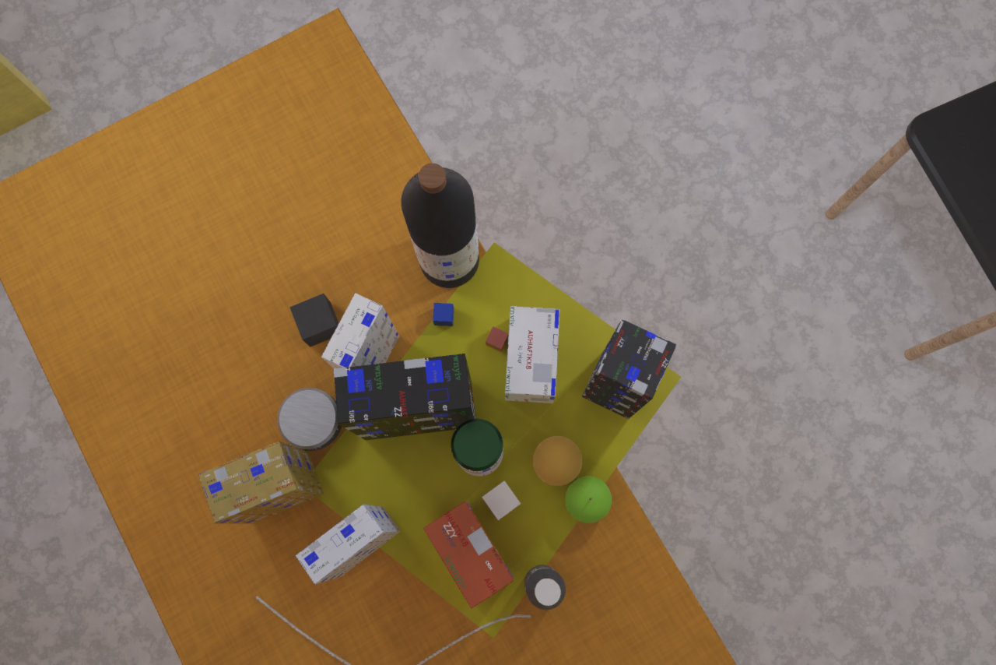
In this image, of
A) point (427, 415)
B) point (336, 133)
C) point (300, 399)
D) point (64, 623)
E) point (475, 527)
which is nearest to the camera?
point (427, 415)

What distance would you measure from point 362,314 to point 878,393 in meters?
1.413

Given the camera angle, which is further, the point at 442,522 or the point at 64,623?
the point at 64,623

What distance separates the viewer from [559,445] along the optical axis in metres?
1.145

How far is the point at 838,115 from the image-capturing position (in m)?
2.152

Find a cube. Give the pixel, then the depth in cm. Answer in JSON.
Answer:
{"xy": [501, 500], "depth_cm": 115.4}

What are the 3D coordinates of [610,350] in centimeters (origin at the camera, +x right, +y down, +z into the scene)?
(13.4, 2.1, 102.8)

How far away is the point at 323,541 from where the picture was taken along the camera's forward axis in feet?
3.315

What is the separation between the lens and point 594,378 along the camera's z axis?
106.2cm

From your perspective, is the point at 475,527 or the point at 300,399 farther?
the point at 300,399

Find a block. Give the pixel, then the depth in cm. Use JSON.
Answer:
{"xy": [315, 319], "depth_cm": 119.6}

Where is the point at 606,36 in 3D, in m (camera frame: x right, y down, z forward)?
(0.277, -0.753, 2.203)

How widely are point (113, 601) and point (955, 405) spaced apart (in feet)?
6.408

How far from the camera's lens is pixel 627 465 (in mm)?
1969

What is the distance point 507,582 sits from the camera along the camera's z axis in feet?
3.573

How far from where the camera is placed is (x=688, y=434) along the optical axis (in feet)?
6.507

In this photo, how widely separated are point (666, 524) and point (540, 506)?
839 mm

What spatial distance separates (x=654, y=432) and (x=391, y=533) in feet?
3.308

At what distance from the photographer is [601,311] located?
2047 mm
